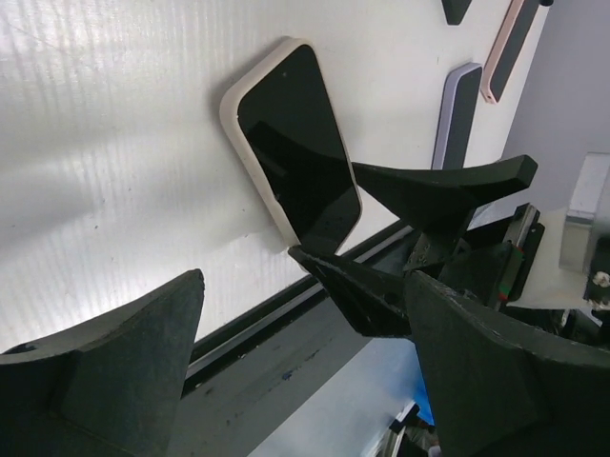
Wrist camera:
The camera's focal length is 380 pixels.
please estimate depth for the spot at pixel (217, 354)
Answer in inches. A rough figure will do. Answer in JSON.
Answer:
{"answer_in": 11}
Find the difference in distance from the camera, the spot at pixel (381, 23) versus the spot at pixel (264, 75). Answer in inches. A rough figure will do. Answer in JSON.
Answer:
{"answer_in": 3}
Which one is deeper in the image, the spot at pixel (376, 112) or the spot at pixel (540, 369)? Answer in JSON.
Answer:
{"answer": "spot at pixel (376, 112)"}
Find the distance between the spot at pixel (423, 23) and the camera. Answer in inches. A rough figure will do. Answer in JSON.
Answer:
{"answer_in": 12}
